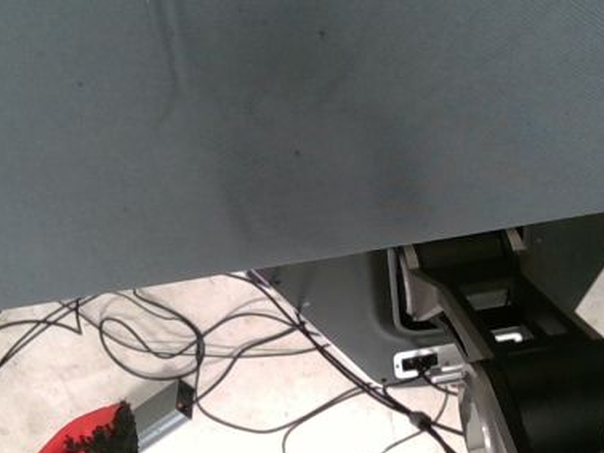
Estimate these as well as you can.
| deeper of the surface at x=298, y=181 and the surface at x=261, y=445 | the surface at x=261, y=445 |
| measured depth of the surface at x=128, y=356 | 1.35 m |
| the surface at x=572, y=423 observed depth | 0.47 m |
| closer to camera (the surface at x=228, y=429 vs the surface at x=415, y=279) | the surface at x=415, y=279 |
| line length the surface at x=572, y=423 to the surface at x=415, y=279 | 0.38 m |
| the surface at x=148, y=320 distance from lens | 1.31 m |
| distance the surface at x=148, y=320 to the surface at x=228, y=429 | 0.36 m |
